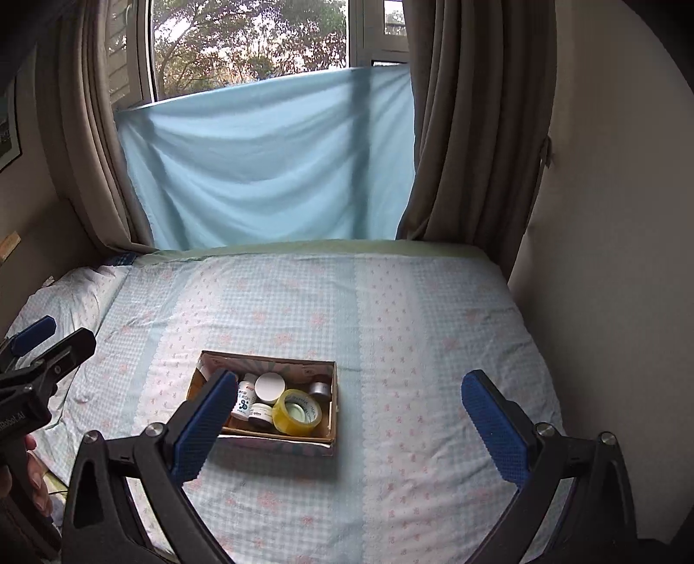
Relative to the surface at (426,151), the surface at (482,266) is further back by 0.143 m.
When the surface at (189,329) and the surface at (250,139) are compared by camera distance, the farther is the surface at (250,139).
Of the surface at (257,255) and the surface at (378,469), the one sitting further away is the surface at (257,255).
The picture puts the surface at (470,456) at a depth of 0.444 m.
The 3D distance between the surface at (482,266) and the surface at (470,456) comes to 0.633 m.
